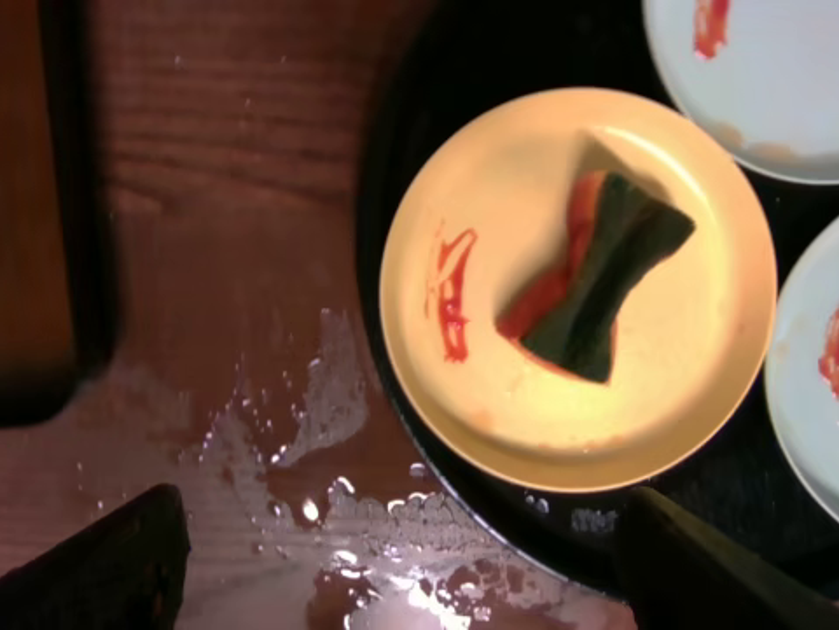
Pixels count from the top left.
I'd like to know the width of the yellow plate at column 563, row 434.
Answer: ~7.2 inches
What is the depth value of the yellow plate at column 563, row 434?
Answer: ~11.1 inches
